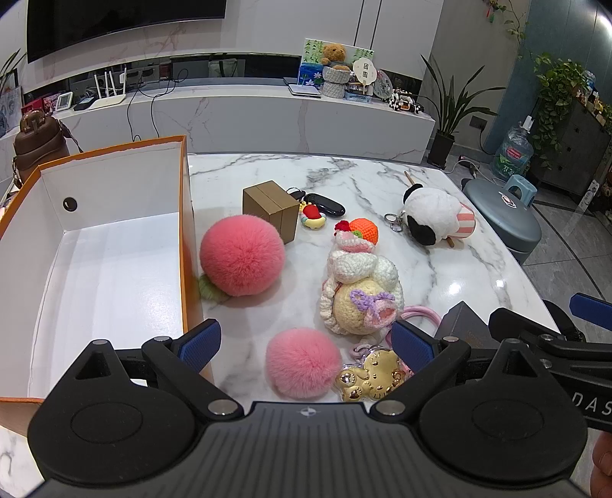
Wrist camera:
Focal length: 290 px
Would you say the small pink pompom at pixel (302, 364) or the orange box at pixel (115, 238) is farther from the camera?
The orange box
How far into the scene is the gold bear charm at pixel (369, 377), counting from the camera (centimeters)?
22.7 cm
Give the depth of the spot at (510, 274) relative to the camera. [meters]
0.390 m
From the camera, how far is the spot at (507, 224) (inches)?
20.5 in
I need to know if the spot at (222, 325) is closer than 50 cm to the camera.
Yes
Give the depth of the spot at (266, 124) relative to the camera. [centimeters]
128.3 cm
